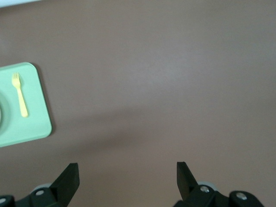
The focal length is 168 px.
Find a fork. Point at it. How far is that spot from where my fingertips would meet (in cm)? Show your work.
Where the fingertips would meet: pixel (128, 164), depth ≈ 16.4 cm
Fork: pixel (19, 95), depth ≈ 57.9 cm
Ahead = object depth − fingertip depth = 57.9 − 16.4 = 41.5 cm
Right of the fingertips ≈ -40.6 cm
Down from the fingertips ≈ -9.0 cm
Straight-line distance = √(ahead² + right² + down²) = √(41.5² + (-40.6)² + (-9.0)²) = 58.8 cm
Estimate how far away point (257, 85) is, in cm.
58.2
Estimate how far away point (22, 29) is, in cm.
56.4
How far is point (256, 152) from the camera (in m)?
0.602
